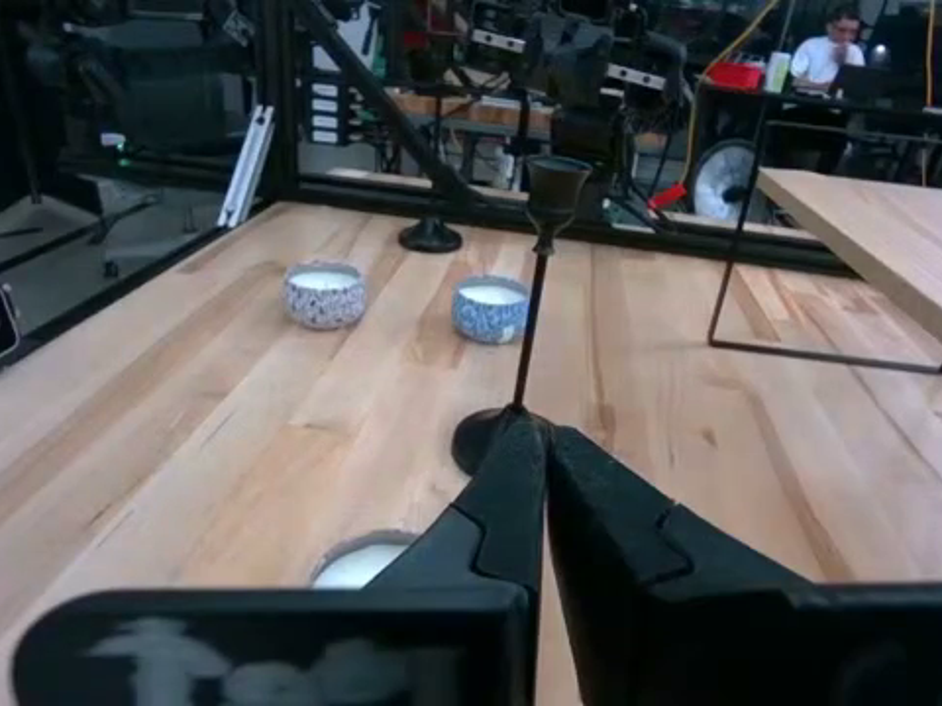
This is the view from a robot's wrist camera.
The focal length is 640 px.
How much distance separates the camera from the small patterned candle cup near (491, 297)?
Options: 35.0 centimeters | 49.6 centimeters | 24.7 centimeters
49.6 centimeters

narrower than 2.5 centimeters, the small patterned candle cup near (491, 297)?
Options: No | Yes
No

